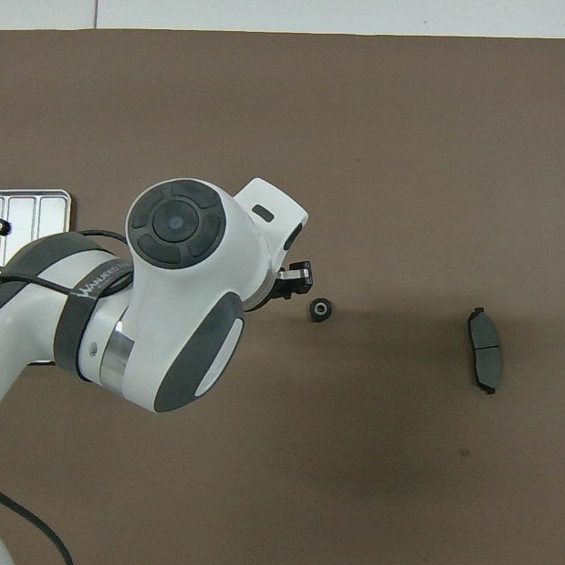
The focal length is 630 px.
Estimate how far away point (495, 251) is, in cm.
88.9
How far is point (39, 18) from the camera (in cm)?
93.0
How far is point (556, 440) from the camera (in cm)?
85.4
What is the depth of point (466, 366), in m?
0.86
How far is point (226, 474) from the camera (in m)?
0.85
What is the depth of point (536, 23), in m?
0.94
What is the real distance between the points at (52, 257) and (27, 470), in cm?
28.7
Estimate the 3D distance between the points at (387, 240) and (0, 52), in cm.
63.9
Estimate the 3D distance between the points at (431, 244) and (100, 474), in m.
0.55
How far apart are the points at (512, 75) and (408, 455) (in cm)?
56.9
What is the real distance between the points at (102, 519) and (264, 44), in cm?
70.2
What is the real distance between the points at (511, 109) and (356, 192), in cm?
26.2
